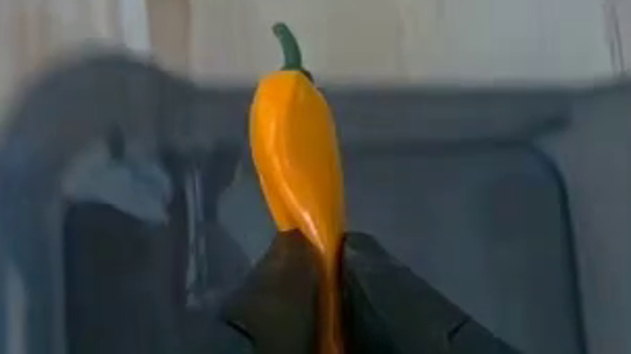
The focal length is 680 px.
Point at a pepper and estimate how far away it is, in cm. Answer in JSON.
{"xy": [294, 144], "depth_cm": 10.7}
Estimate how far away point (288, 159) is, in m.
0.106
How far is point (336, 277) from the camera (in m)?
0.090
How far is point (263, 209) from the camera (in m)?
0.215
